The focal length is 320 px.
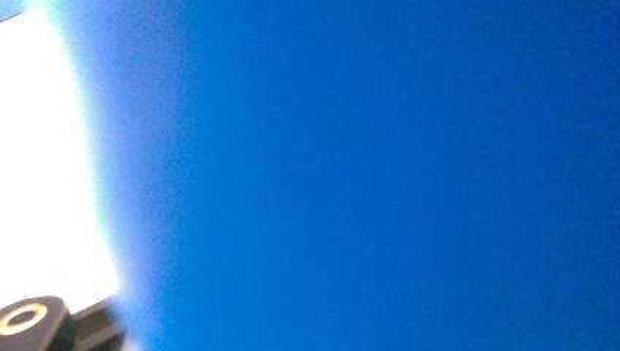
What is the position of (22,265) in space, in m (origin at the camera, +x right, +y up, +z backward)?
(-0.146, -0.046, -0.161)

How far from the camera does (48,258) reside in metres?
0.163

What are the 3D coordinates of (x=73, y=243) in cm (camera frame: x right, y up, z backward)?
(-12.5, -3.6, -16.8)

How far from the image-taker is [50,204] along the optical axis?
182 millimetres

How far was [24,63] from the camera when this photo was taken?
0.258 metres

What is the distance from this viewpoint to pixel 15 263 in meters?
0.161

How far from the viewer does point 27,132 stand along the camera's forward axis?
21.4 cm

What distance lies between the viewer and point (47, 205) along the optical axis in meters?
0.181

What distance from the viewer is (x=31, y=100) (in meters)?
0.232

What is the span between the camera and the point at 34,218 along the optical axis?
17.6 centimetres

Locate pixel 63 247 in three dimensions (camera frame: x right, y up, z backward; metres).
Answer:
(-0.130, -0.038, -0.166)

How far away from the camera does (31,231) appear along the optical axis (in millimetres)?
171
